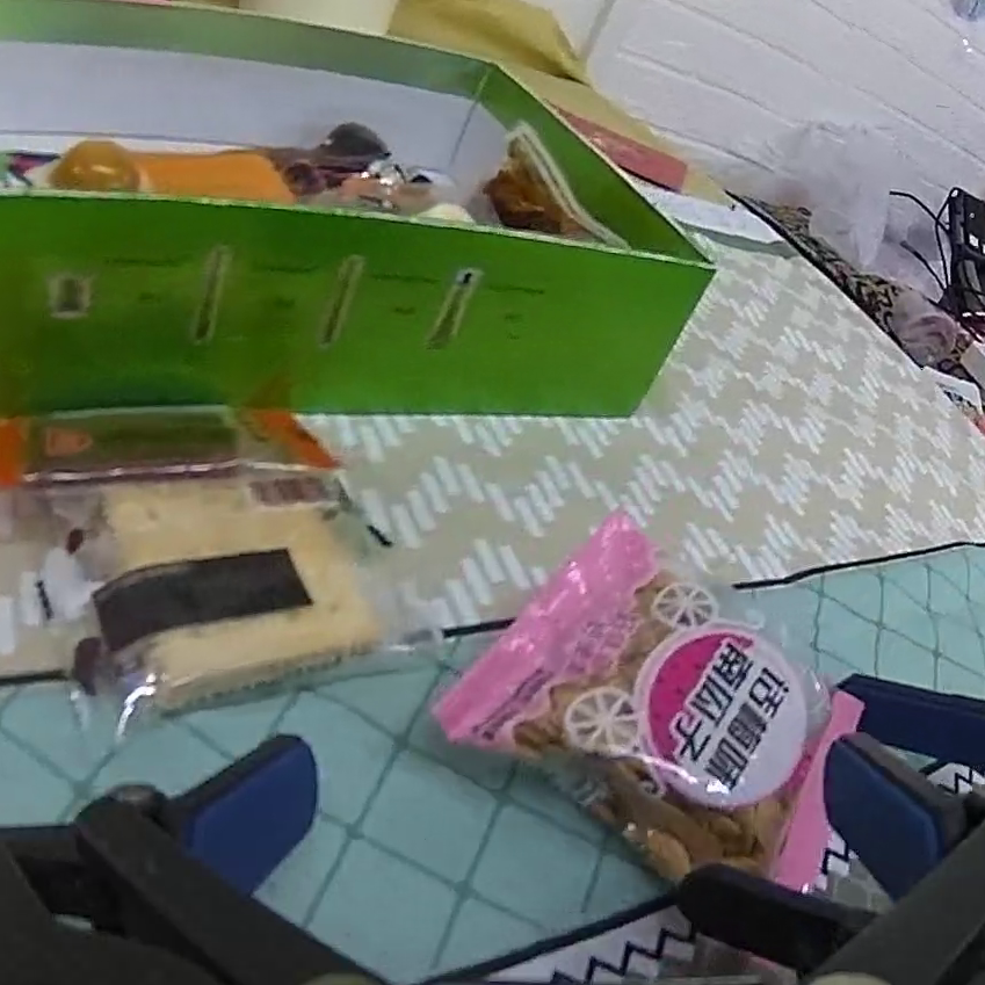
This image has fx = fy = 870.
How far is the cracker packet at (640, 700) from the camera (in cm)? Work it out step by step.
Real size: about 8.4 cm
Edges: (521, 614), (823, 833)
Size in the image = sqrt((823 - 521)^2 + (833 - 614)^2) = 373 px
Distance from the camera = focal length * real size / size in the image = 870 * 8.4 / 373 = 19.6 cm
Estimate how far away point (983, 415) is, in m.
0.77
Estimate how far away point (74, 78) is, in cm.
28.7
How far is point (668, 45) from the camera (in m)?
0.85
